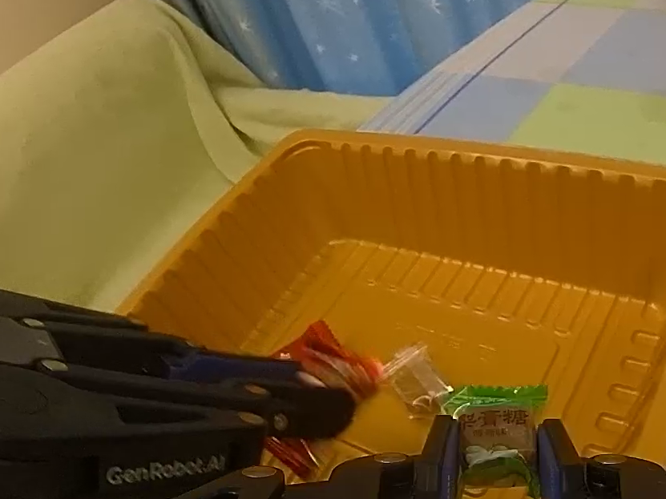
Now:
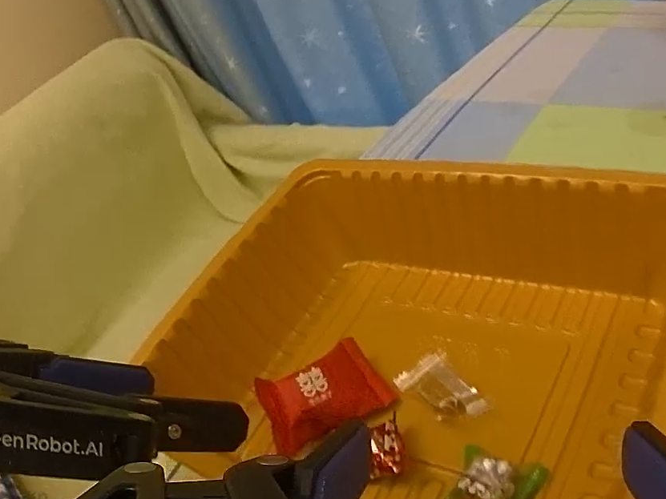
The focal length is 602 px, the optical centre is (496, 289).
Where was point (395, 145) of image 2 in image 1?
[395, 118]
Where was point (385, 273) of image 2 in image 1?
[371, 253]
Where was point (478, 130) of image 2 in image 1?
[483, 107]
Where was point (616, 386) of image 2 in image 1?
[605, 396]
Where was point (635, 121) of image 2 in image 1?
[650, 108]
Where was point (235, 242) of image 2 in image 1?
[214, 212]
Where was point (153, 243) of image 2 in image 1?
[155, 204]
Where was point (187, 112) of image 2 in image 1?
[196, 73]
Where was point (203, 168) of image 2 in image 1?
[210, 130]
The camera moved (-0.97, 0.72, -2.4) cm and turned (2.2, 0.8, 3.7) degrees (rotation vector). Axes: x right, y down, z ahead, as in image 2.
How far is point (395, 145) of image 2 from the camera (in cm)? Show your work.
Match in image 1: (395, 118)
Lens distortion: too large to triangulate
Depth ≈ 49.7 cm
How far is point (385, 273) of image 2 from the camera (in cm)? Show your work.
Match in image 1: (371, 253)
Lens distortion: small
Without the rotation = (371, 253) rotated by (-2.2, -0.8, -3.7) degrees = (361, 284)
Parallax in x = 361 - 385 = -24 px
Pixels from centre = 361 - 496 = -135 px
Depth = (focal length · move right - pixels from centre · move ahead) / parallax = (602 · (-0.97) - (-135) · (-2.4)) / (-24) = (-583.94 - 324) / (-24) = -907.94 / (-24) = 37.8 cm
